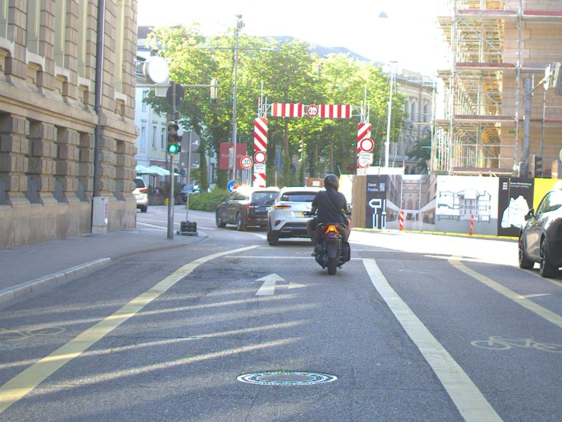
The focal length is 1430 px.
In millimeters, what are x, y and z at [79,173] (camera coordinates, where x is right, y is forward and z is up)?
(-4980, 35292, 905)

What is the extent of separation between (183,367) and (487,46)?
182 feet

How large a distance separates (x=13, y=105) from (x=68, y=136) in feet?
18.7

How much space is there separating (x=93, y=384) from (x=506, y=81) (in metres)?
51.3

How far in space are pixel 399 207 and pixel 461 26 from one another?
1112 cm

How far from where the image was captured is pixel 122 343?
1387 cm

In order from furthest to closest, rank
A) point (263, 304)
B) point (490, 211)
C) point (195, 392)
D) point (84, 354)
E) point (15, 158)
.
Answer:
point (490, 211), point (15, 158), point (263, 304), point (84, 354), point (195, 392)

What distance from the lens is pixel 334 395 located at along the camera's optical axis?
1040 cm

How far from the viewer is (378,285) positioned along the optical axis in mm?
22180

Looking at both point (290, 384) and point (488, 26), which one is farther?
point (488, 26)

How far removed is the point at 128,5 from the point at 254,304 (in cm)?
2456

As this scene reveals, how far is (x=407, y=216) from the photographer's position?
166 ft

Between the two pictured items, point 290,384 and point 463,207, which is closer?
point 290,384

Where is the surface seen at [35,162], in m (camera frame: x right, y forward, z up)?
(-5.11, 29.76, 1.00)

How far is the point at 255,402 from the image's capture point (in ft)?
33.2

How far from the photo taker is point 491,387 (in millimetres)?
11029

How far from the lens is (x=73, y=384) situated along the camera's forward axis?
11015 mm

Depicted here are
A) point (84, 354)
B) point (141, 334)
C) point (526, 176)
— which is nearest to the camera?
point (84, 354)

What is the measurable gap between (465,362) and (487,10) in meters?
57.2

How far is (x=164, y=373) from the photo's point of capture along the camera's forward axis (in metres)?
11.6

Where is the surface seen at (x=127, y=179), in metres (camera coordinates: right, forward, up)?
(-4.74, 44.22, 0.97)

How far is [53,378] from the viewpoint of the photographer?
445 inches

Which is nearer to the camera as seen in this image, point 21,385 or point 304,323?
point 21,385
